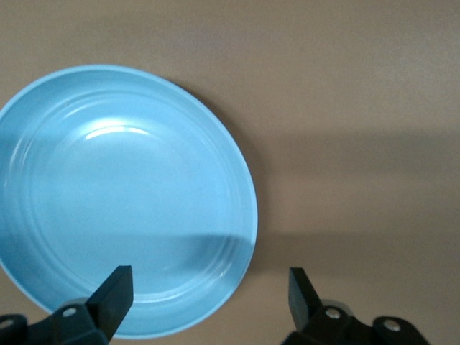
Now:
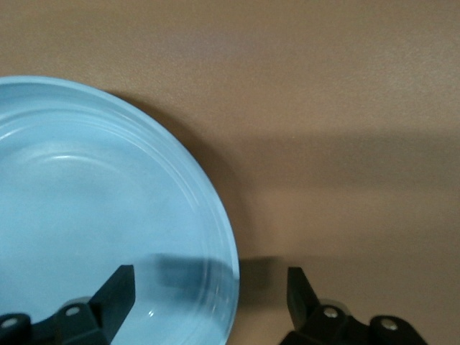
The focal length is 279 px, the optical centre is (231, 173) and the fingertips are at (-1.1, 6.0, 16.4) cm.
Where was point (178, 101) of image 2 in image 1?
[210, 85]
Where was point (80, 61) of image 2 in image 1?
[134, 52]
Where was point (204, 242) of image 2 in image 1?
[232, 218]
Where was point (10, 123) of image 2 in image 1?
[79, 102]
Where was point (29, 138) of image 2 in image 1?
[94, 113]
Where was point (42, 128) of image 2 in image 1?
[104, 105]
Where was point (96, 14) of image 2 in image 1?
[147, 15]
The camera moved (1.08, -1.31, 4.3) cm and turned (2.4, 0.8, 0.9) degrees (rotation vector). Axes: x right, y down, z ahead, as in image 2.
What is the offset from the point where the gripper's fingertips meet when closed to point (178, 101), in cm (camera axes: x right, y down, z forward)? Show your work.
In image 1: (210, 85)
Lens distortion: small
Without the rotation = (210, 85) rotated by (-2.4, -0.8, -0.9) degrees = (205, 98)
Parallax in x = 205 − 178 = 27 px
Pixels from centre = 205 − 231 = -26 px
Depth = (focal length × move right − pixels from centre × move ahead) / parallax = (279 × 1.08 − (-26) × 4.3) / 27 = (301.32 − (-111.8)) / 27 = 413.12 / 27 = 15.3 cm
Right of the camera = (x − centre x) × depth / focal length = (178 − 231) × 15.3 / 279 = -2.9 cm
Down from the camera = (y − centre y) × depth / focal length = (101 − 173) × 15.3 / 279 = -3.9 cm
Offset = (right, down, depth) − fingertips = (-2.9, -3.9, 15.3) − (-1.1, 6.0, 16.4) = (-1.8, -9.9, -1.1) cm
Would closing now pinch that exact spot? no
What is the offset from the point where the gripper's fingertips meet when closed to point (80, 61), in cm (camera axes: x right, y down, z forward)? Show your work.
In image 1: (134, 52)
Lens distortion: small
Without the rotation = (134, 52) rotated by (-2.4, -0.8, -0.9) degrees = (130, 67)
Parallax in x = 130 − 80 = 50 px
Pixels from centre = 130 − 231 = -101 px
Depth = (focal length × move right − pixels from centre × move ahead) / parallax = (279 × 1.08 − (-101) × 4.3) / 50 = (301.32 − (-434.3)) / 50 = 735.62 / 50 = 14.7 cm
Right of the camera ≈ -8.1 cm
Down from the camera ≈ -6.0 cm
Offset = (right, down, depth) − fingertips = (-8.1, -6.0, 14.7) − (-1.1, 6.0, 16.4) = (-7.0, -12.0, -1.7) cm
Would closing now pinch that exact spot? no
